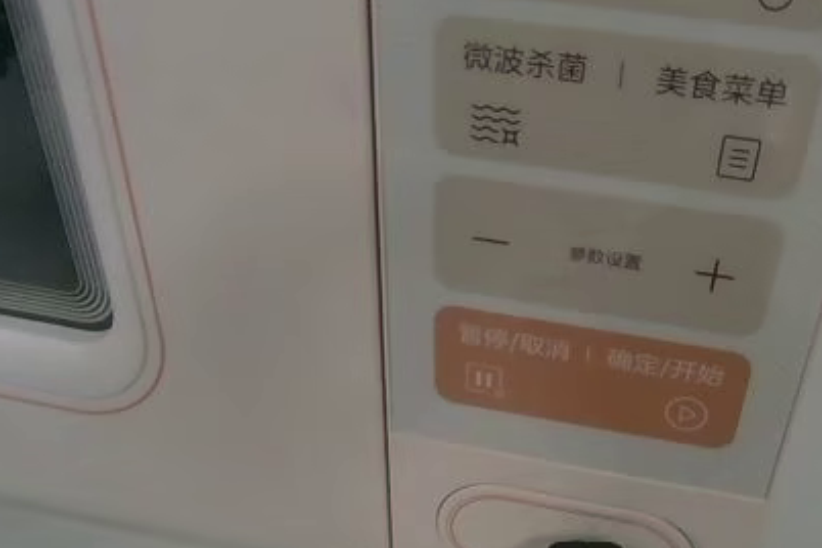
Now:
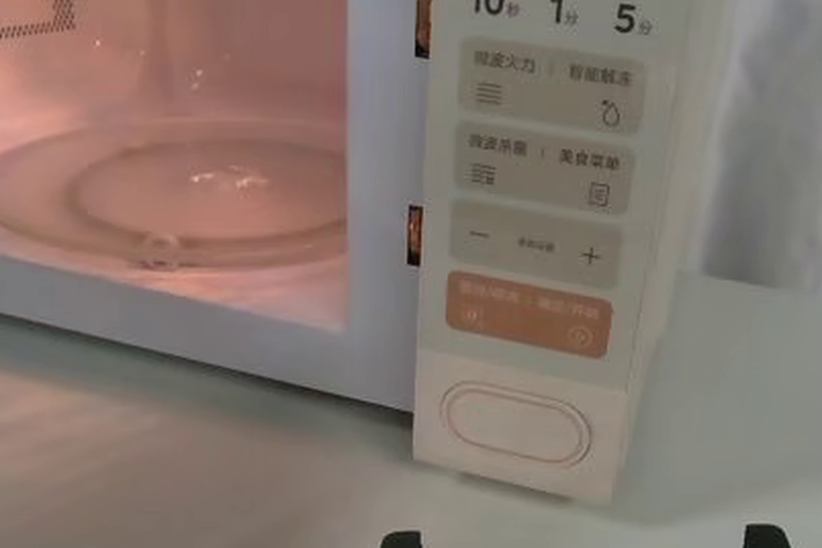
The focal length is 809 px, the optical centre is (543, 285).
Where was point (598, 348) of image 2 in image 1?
[719, 432]
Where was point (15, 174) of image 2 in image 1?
out of view
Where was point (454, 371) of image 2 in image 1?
[457, 466]
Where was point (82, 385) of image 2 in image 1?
out of view
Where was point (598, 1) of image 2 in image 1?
out of view
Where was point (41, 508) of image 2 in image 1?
out of view
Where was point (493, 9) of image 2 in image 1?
out of view
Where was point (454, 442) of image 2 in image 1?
out of view
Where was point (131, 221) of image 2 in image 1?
out of view
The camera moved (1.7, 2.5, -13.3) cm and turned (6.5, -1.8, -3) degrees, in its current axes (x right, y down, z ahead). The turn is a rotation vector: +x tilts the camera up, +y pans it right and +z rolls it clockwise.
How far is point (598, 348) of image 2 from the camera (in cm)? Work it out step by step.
Match in image 1: (719, 432)
Lens distortion: small
With the camera's turn undone = (719, 432) rotated by (-6.5, 1.8, 3) degrees = (741, 541)
Parallax in y = 541 - 348 = 193 px
Pixels from centre = 541 - 285 = 256 px
Depth = (focal length * move down - pixels from centre * move ahead) / parallax = (809 * 2.5 - 256 * (-13.3)) / 193 = (2022.5 - (-3404.8)) / 193 = 5427.3 / 193 = 28.1 cm
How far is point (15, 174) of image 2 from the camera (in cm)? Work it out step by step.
Match in image 1: out of view, so can't triangulate
Depth by eye: about 45.6 cm
